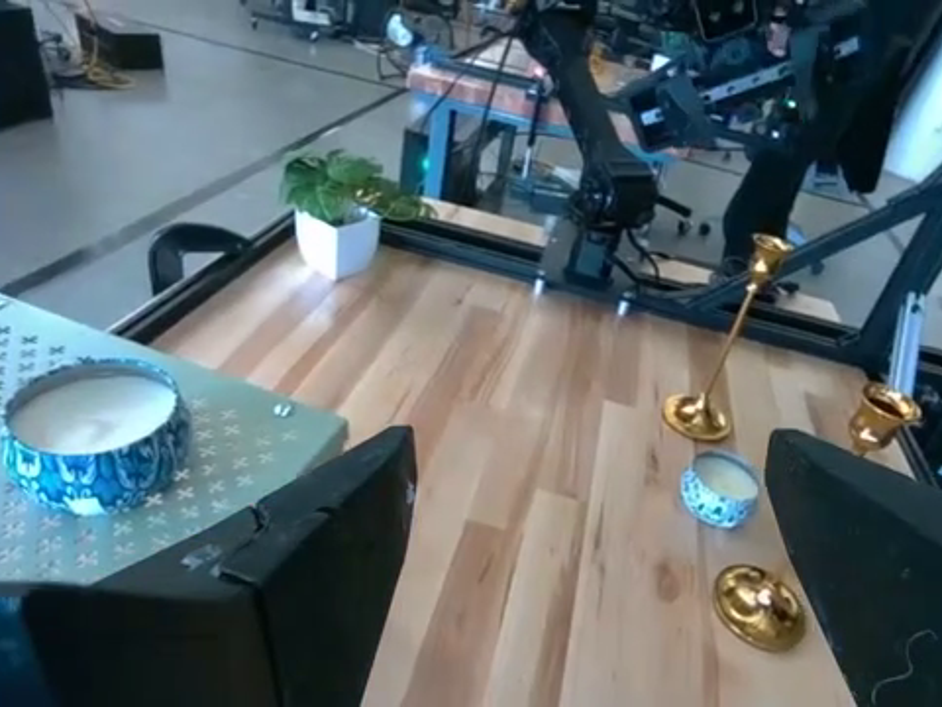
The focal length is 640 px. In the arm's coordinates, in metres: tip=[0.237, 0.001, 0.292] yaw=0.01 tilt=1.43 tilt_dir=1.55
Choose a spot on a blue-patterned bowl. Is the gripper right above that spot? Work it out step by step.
Blue-patterned bowl: at (97, 421)
Where the gripper would land: below the image
Offset right in the image ≈ -0.159 m
Offset up in the image ≈ 0.111 m
Image right, in the arm's axes = (cos(yaw), sin(yaw)) = (cos(0.01), sin(0.01)) = (1.000, 0.010)
Image up, in the arm's axes = (-sin(yaw), cos(yaw)) = (-0.010, 1.000)
Move = offset right × image right + offset up × image up = -0.159 × (1.000, 0.010) + 0.111 × (-0.010, 1.000) = (-0.160, 0.109) m
New position = tip + move = (0.237, 0.001) + (-0.160, 0.109) = (0.077, 0.110) m
Distance to move = √((-0.160)² + 0.109²) = 0.194 m
Lined up (within 0.02 m)? 0.194 ≥ 0.02, so no
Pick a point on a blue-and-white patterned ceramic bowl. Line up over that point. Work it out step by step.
Blue-and-white patterned ceramic bowl: at (717, 480)
Where the gripper would land: below the image
Offset right in the image ≈ 0.190 m
Offset up in the image ≈ 0.323 m
Image right, in the arm's axes = (cos(yaw), sin(yaw)) = (cos(0.01), sin(0.01)) = (1.000, 0.010)
Image up, in the arm's axes = (-sin(yaw), cos(yaw)) = (-0.010, 1.000)
Move = offset right × image right + offset up × image up = 0.190 × (1.000, 0.010) + 0.323 × (-0.010, 1.000) = (0.187, 0.325) m
New position = tip + move = (0.237, 0.001) + (0.187, 0.325) = (0.424, 0.326) m
Distance to move = √(0.187² + 0.325²) = 0.375 m
Already lined up (within 0.02 m)? 0.375 ≥ 0.02, so no
